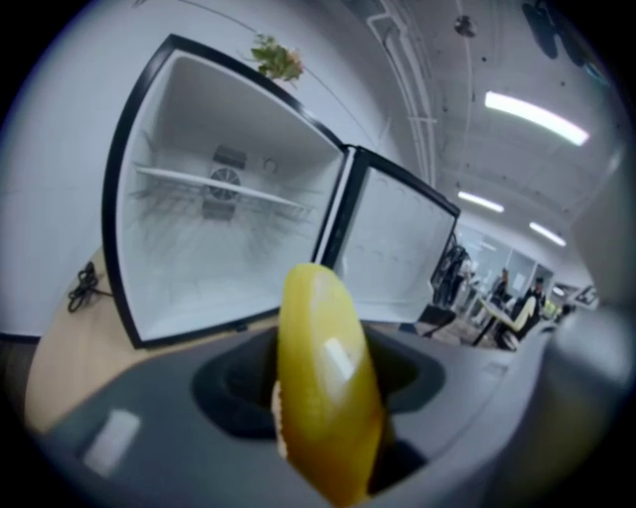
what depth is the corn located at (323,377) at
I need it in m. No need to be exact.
The corn located at (323,377) sits about 0.06 m away.
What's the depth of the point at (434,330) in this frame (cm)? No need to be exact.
Close to 93 cm.
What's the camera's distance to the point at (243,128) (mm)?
The camera is 249 mm from the point at (243,128).
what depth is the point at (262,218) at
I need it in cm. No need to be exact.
Estimated at 46 cm.
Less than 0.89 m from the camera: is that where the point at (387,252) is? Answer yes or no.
Yes
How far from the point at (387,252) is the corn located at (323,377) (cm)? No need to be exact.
I get 38 cm.
